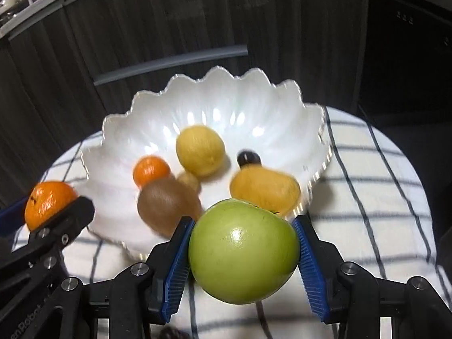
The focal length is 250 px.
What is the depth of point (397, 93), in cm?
58.9
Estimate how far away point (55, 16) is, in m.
0.575
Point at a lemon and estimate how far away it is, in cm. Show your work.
Location: (200, 150)
Edge pixels: (192, 126), (209, 175)
Size in the image = √((209 − 192)² + (175 − 126)²) = 52 px
Actual size ≈ 5.8 cm
Distance = focal length × actual size / size in the image = 250 × 5.8 / 52 = 27.9 cm
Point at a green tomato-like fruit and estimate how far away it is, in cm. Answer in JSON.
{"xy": [243, 250], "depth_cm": 8.6}
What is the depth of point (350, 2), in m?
0.633
